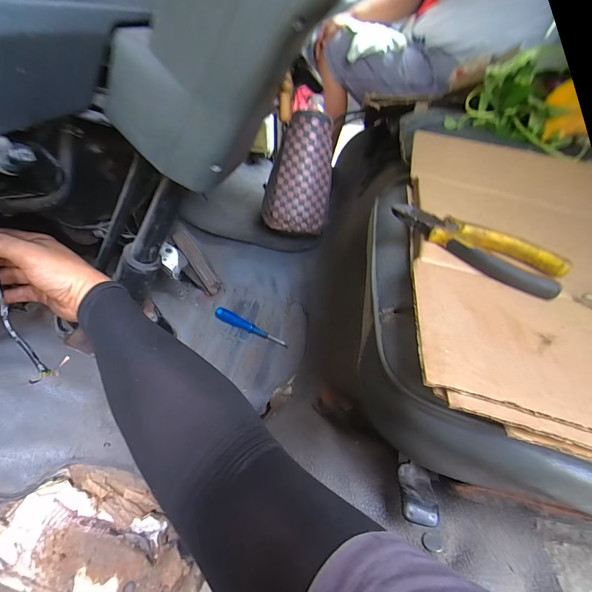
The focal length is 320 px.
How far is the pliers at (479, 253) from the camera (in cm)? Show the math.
Edge pixels: (392, 207), (563, 276)
True size across the line of sight ≈ 17.1 cm
Size in pixels = √((563 - 392)² + (276 - 207)²) = 184 px
Distance = focal length · true size / size in pixels = 320 · 17.1 / 184 = 29.7 cm
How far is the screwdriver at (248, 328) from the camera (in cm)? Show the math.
Edge pixels: (215, 310), (287, 346)
True size across the line of sight ≈ 18.8 cm
Size in pixels = √((287 - 215)² + (346 - 310)²) = 80 px
Distance = focal length · true size / size in pixels = 320 · 18.8 / 80 = 75.2 cm
